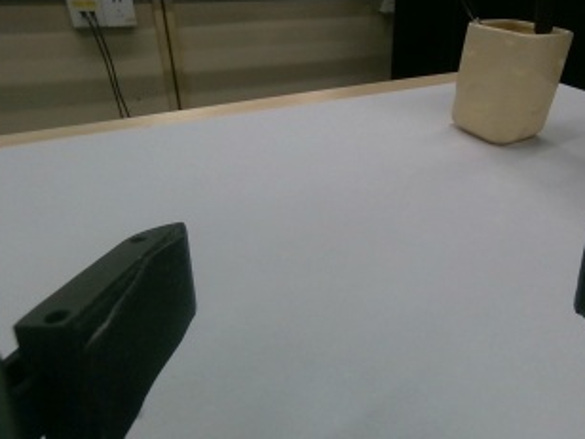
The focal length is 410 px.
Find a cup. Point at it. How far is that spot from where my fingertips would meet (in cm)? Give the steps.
Where the fingertips would meet: pixel (379, 238), depth ≈ 11.4 cm
Cup: pixel (513, 57), depth ≈ 37.8 cm
Forward = object depth − fingertip depth = 37.8 − 11.4 = 26.4 cm
Right of the fingertips ≈ 14.7 cm
Down from the fingertips ≈ -14.9 cm
Total distance = √(forward² + right² + down²) = √(26.4² + 14.7² + (-14.9)²) = 33.7 cm
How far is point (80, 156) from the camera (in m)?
0.36
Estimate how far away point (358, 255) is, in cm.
26.7
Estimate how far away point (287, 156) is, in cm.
38.0
